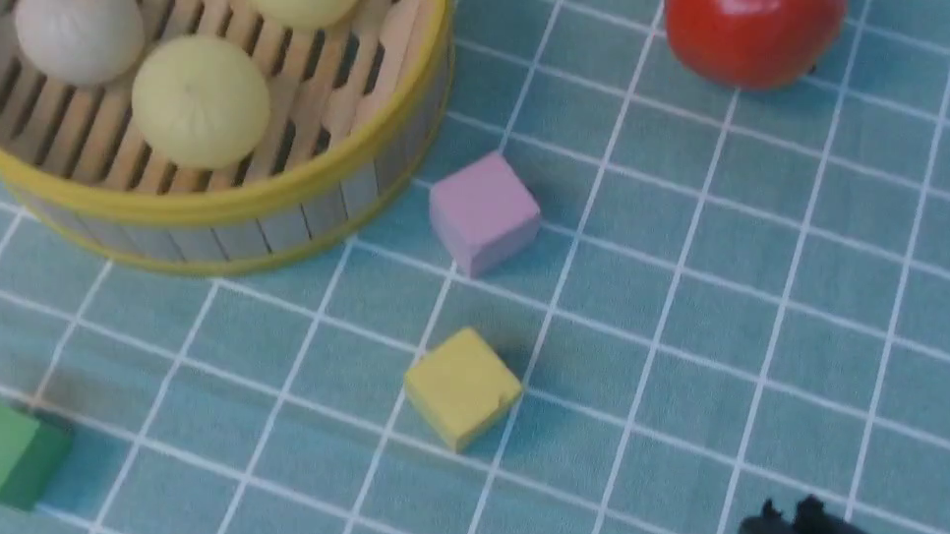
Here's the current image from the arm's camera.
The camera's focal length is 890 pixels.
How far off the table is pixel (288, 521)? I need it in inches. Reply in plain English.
Its height is 0.0 inches.
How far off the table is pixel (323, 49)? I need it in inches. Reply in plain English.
Its height is 1.2 inches.
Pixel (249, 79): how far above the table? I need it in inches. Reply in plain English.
Its height is 2.3 inches.
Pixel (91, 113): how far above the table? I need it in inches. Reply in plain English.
It's 1.3 inches up.
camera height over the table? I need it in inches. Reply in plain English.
The camera is at 15.0 inches.
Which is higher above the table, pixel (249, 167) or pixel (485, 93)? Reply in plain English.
It's pixel (249, 167).
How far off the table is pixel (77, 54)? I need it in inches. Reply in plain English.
Its height is 2.5 inches.
